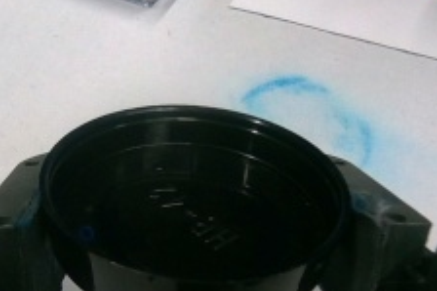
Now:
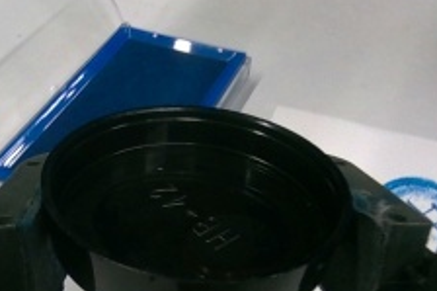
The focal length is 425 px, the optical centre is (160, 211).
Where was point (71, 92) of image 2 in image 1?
out of view
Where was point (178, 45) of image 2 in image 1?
out of view
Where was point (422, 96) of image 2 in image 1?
out of view
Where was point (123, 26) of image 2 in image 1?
out of view
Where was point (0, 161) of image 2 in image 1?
out of view
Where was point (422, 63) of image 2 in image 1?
out of view
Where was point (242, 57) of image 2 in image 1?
out of view
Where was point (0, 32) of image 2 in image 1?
out of view
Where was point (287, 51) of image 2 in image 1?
out of view
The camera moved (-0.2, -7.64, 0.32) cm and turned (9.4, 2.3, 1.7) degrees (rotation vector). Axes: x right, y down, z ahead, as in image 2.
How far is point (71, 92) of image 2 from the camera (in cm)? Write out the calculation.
In image 1: out of view, so can't triangulate
Estimated depth: about 23.5 cm
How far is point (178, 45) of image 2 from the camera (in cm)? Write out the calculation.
In image 1: out of view, so can't triangulate
Estimated depth: about 25.3 cm
